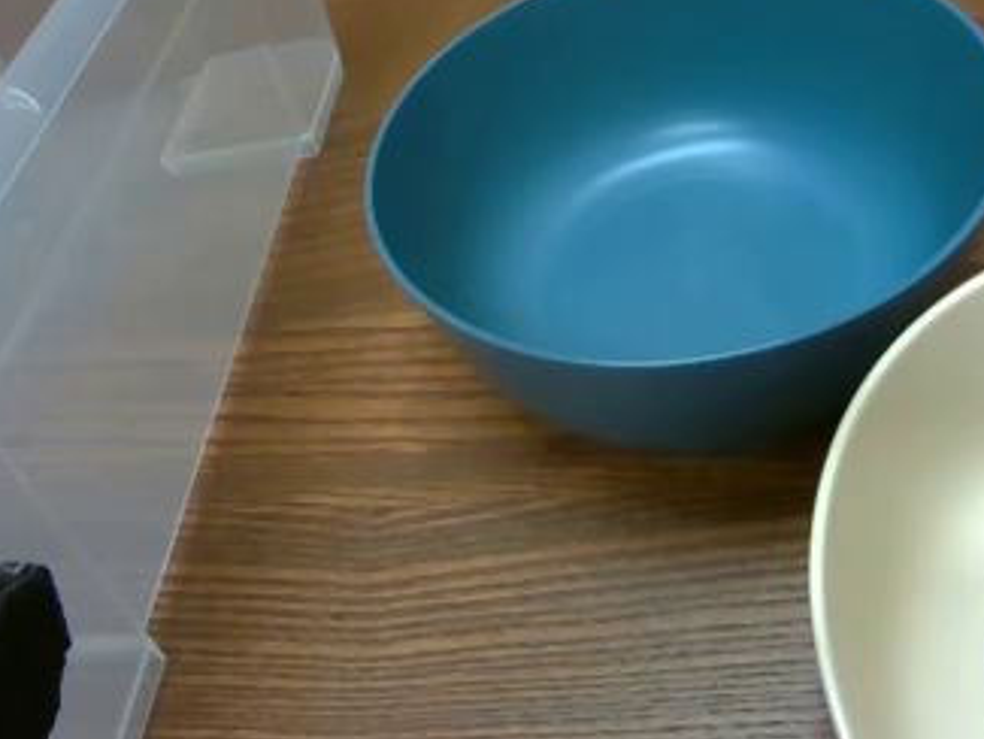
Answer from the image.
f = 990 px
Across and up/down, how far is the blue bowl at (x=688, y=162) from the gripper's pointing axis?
right by 5.7 centimeters; down by 3.7 centimeters
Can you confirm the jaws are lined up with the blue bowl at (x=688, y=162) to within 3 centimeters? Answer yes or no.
no
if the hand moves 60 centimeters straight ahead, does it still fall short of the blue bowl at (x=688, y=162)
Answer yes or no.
no
